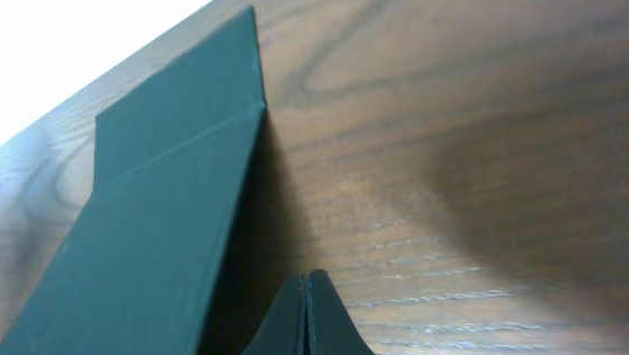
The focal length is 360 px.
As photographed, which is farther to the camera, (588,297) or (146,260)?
(146,260)

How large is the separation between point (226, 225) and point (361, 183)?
67 mm

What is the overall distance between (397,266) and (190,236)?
10.0cm

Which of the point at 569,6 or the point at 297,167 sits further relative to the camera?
the point at 297,167

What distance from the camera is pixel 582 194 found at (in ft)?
0.42

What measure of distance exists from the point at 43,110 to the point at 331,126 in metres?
0.41

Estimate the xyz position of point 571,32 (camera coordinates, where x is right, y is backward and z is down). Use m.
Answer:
(0.098, -0.138, -0.055)

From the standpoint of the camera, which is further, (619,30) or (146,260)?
(146,260)

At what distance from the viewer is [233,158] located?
20.0 cm

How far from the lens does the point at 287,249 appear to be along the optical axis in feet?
0.63

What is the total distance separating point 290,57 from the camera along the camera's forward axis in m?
0.21

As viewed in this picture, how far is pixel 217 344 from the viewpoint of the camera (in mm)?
205

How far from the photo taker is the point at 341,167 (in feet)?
0.60

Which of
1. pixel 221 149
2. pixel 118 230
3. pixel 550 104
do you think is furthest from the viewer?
pixel 118 230

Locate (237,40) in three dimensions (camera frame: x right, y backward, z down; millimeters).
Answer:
(-53, -242, -93)

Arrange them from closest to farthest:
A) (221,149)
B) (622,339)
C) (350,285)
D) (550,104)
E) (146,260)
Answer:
(622,339) < (550,104) < (350,285) < (146,260) < (221,149)

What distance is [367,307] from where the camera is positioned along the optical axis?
6.40 inches

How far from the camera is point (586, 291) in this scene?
0.405ft

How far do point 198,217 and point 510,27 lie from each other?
0.17 m

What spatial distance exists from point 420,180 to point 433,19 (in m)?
0.08

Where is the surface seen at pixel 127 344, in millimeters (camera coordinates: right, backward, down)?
(-82, -155, 73)

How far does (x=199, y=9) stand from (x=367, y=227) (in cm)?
22.0

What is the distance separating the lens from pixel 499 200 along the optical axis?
0.14m
